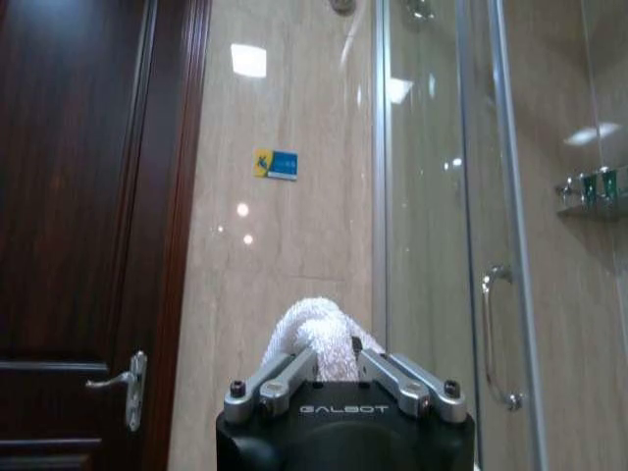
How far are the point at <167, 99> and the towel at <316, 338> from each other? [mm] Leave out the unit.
988

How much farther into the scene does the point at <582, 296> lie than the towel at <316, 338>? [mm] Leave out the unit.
827

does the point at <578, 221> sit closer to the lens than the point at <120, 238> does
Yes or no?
no

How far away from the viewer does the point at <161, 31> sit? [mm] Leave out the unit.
998

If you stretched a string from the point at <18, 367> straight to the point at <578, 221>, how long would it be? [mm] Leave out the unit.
1730

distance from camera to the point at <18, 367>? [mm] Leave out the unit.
840

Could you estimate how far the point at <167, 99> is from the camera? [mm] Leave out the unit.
976

